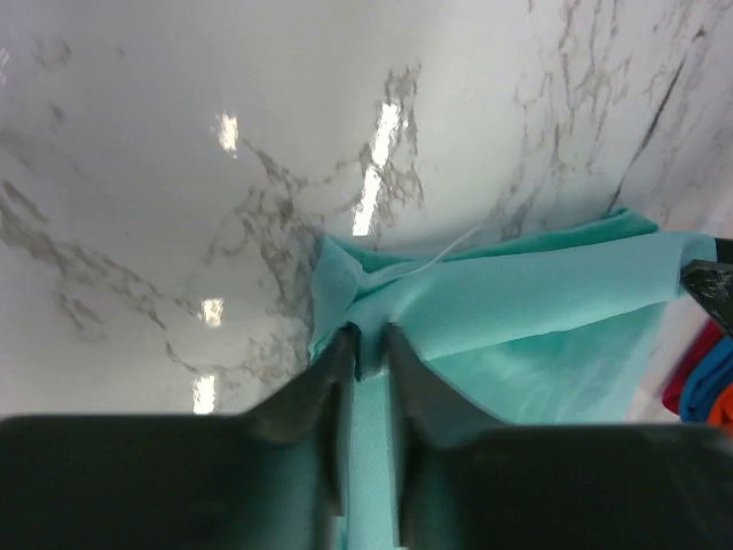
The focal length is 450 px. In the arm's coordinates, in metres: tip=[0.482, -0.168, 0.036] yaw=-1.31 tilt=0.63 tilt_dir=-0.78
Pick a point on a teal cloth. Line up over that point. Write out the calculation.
Teal cloth: pixel (538, 323)
Going straight down, the gripper lands at: (367, 332)
Offset right in the image ≈ 0.071 m
Offset up in the image ≈ -0.017 m
Image right, in the arm's axes = (cos(yaw), sin(yaw)) = (cos(-1.31), sin(-1.31)) = (0.258, -0.966)
Image up, in the arm's axes = (-sin(yaw), cos(yaw)) = (0.966, 0.258)
Move = offset right * image right + offset up * image up = 0.071 * (0.258, -0.966) + (-0.017) * (0.966, 0.258) = (0.002, -0.073) m
Goal = tip + move = (0.482, -0.168) + (0.002, -0.073) = (0.484, -0.241) m
Distance to move = sqrt(0.002^2 + (-0.073)^2) = 0.073 m
Lined up before the move (within 0.02 m)? 0.073 >= 0.02, so no
